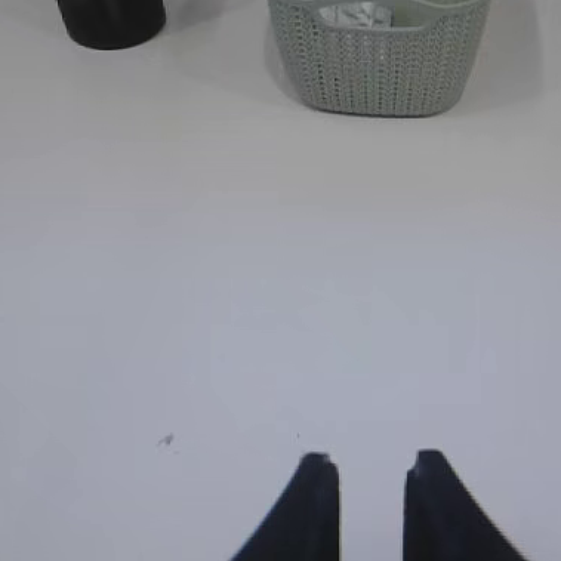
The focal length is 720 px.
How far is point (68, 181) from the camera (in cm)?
48.2
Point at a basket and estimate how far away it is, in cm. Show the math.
Position in the image: (406, 68)
Edges: (281, 55), (474, 55)
Size in the image = 474 - 281 = 193 px
Actual size: about 13.1 cm
Distance from the camera = focal length * actual size / size in the image = 720 * 13.1 / 193 = 48.9 cm
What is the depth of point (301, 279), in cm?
43.3
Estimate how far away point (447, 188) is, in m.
0.482
